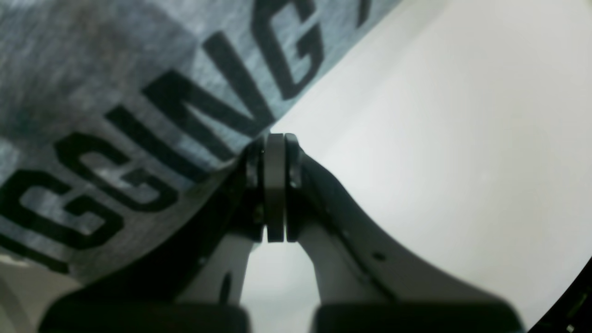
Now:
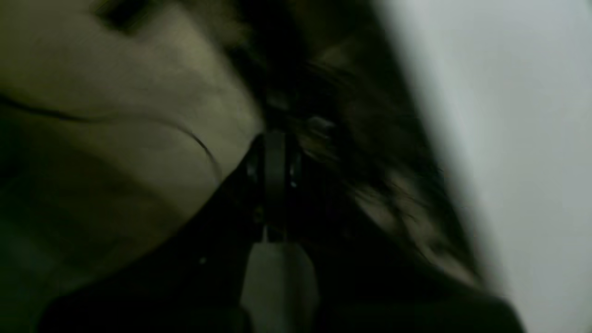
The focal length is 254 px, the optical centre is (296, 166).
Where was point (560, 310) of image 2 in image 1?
out of view
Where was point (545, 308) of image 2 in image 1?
out of view
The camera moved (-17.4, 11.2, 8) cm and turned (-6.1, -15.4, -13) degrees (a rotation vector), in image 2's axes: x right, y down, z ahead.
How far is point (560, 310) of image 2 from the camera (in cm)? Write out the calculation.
Match in image 1: out of view, so can't triangulate
Depth ≈ 21.8 cm
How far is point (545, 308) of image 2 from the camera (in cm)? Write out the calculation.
Match in image 1: out of view, so can't triangulate
Depth ≈ 21.6 cm
